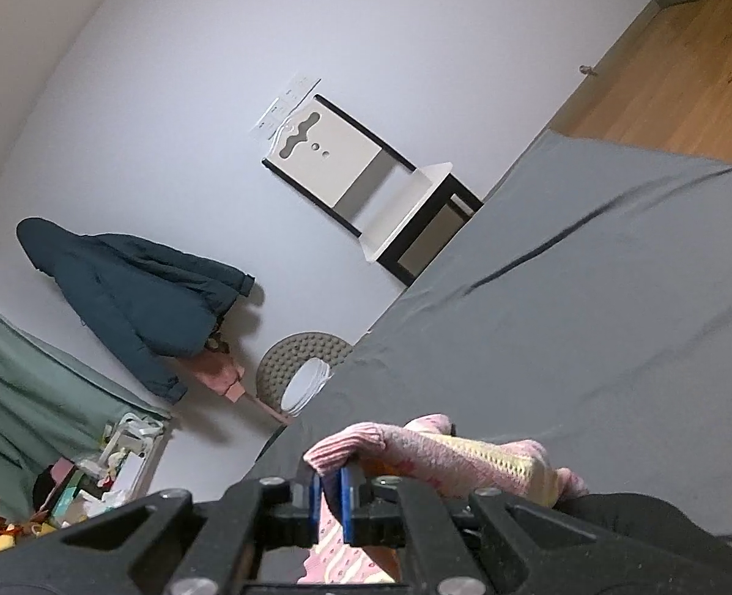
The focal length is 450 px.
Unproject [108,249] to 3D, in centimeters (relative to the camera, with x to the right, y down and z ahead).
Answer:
(-97.8, -21.1, 156.1)

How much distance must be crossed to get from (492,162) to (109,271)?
1615mm

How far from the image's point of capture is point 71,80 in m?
1.525

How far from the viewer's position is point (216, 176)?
5.720 ft

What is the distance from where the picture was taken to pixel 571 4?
174.0 centimetres

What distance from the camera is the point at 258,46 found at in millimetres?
1629

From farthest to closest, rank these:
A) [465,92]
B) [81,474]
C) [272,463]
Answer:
[465,92], [81,474], [272,463]

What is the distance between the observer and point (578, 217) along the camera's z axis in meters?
0.546

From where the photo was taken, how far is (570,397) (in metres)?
0.385

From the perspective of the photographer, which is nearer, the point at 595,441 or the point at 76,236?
the point at 595,441

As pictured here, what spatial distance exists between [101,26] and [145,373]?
59.15 inches

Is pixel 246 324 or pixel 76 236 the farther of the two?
pixel 246 324

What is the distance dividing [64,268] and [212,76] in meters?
0.950

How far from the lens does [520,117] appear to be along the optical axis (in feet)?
6.119

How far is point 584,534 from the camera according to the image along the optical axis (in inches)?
2.74

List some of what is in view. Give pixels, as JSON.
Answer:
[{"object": "pink knit sweater", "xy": [450, 457]}]

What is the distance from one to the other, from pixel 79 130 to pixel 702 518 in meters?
2.173

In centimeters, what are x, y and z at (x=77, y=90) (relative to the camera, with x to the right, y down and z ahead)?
(-119.4, -94.6, 154.3)
